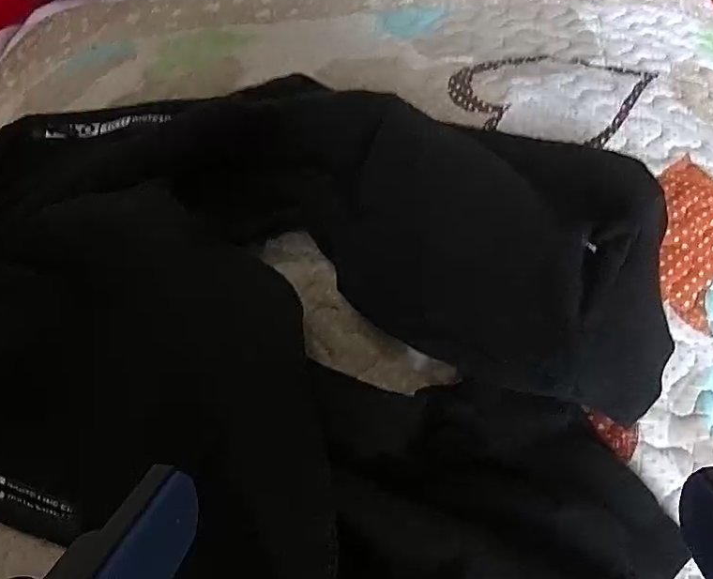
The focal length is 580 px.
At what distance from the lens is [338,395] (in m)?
0.218

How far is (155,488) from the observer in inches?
3.86

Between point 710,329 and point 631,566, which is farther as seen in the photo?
point 710,329

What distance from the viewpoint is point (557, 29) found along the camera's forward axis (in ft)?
1.161

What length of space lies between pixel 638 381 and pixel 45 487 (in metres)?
0.260

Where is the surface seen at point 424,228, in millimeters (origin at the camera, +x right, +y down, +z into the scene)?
(28, -26, 241)

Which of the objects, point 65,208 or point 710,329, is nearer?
point 710,329

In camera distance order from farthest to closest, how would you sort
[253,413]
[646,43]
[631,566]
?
[646,43] → [253,413] → [631,566]

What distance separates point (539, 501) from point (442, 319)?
7.9 centimetres

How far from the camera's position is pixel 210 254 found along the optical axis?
0.795 feet

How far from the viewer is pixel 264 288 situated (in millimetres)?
230

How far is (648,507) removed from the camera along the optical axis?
18.3 centimetres

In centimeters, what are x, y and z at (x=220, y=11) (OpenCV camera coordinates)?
(-12.5, -24.2, 45.9)

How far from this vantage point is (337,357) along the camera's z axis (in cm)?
25.0

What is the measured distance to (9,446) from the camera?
24.0 cm

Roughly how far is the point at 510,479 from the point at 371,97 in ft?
0.659

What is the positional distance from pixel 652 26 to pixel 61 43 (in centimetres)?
54.8

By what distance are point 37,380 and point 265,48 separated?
28.4cm

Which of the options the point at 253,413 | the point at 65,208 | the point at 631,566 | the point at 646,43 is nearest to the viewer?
the point at 631,566

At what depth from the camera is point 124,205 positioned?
264 millimetres

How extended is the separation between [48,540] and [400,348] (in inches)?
7.65

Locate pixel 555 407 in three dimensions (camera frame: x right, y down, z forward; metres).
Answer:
(0.075, 0.045, 0.208)

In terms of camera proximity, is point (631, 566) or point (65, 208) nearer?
point (631, 566)
